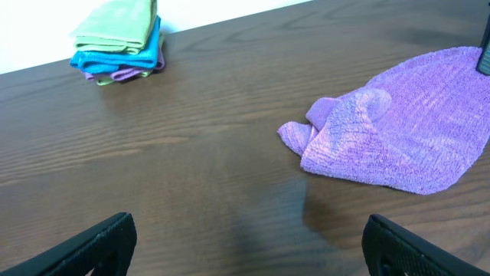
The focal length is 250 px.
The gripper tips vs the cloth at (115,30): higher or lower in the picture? lower
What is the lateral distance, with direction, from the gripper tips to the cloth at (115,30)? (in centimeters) 20.5 cm left
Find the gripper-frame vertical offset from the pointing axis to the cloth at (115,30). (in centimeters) 5.4 cm up
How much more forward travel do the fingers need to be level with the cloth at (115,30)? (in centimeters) ~34.6 cm
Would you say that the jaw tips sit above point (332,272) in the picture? yes
